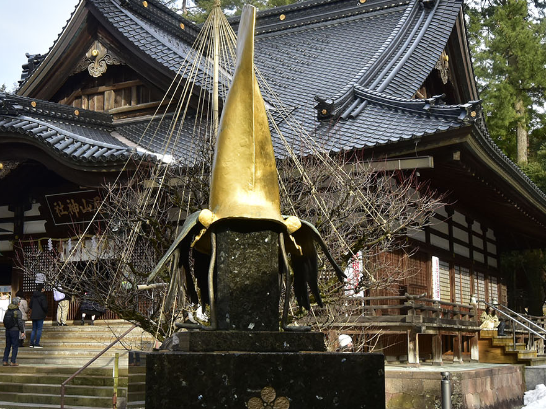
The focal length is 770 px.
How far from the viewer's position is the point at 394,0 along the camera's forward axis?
2299 cm

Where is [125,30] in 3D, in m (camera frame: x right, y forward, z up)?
(-3.67, 18.79, 4.33)

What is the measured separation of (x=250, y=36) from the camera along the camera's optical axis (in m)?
4.07

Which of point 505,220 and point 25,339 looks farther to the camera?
point 505,220

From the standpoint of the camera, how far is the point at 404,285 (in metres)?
16.2

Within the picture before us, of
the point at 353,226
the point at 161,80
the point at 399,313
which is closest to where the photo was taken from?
the point at 353,226

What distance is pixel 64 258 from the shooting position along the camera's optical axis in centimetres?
888

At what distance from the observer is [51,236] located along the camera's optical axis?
1784 cm

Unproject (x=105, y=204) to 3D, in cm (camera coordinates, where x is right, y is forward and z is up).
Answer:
(-242, 1089, 0)

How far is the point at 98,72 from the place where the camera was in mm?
19681

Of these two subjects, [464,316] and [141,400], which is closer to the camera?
[141,400]

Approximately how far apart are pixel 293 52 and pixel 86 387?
44.3 feet

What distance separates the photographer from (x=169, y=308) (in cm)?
697

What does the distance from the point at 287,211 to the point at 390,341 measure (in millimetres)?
7102

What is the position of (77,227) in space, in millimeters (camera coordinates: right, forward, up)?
(-4385, 16852, -506)

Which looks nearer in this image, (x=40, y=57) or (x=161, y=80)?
(x=161, y=80)

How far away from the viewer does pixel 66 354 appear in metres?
14.7

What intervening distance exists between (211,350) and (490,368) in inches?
466

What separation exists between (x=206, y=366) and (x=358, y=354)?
701mm

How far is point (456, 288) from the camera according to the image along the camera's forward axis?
1987cm

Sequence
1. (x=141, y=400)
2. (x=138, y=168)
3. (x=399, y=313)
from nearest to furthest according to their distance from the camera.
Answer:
1. (x=141, y=400)
2. (x=138, y=168)
3. (x=399, y=313)

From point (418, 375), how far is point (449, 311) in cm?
425

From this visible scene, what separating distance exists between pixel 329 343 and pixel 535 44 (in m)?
23.6
